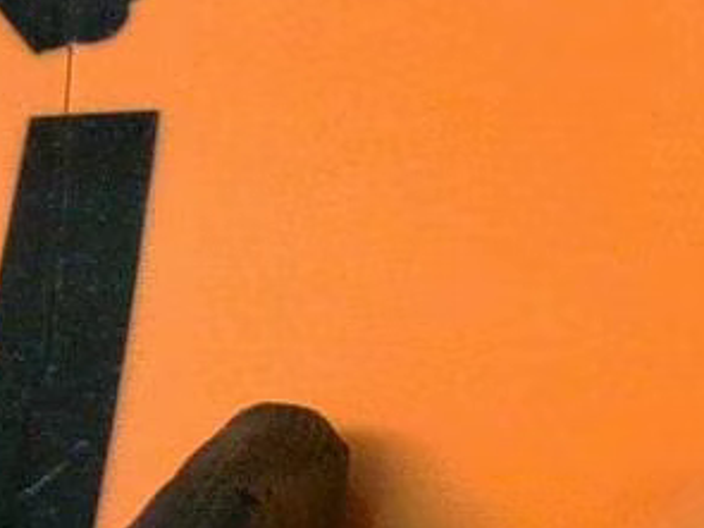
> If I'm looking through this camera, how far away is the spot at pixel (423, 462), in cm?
10.4 cm
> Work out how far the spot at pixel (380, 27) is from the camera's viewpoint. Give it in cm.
14.7 cm
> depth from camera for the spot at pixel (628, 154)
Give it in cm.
12.2 cm
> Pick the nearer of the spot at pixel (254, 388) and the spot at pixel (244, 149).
The spot at pixel (254, 388)
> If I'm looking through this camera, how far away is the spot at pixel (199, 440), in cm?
11.3 cm
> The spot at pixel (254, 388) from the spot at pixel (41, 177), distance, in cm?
5.2 cm
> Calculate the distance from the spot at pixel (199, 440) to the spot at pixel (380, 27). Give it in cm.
6.8 cm
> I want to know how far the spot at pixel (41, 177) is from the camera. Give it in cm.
14.8 cm
